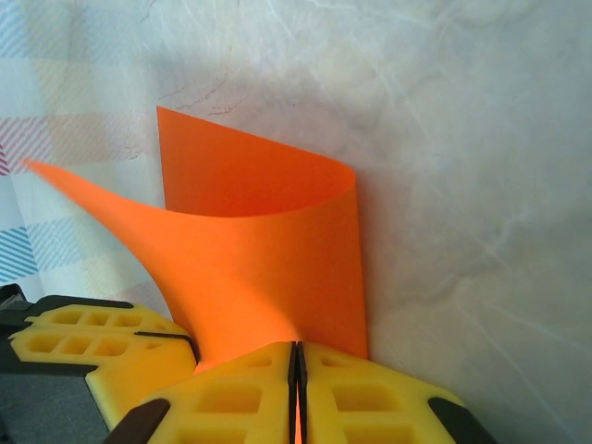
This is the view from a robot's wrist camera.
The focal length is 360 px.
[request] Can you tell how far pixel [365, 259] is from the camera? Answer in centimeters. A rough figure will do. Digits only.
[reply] 7
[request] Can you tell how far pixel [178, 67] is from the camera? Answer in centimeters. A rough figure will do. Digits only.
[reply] 11
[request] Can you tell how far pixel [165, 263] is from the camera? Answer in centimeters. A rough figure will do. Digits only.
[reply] 13
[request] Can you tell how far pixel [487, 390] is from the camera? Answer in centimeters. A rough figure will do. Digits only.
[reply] 6
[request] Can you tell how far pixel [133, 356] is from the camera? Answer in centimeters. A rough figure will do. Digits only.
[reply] 13
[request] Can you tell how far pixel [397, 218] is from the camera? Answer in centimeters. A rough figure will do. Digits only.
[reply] 7
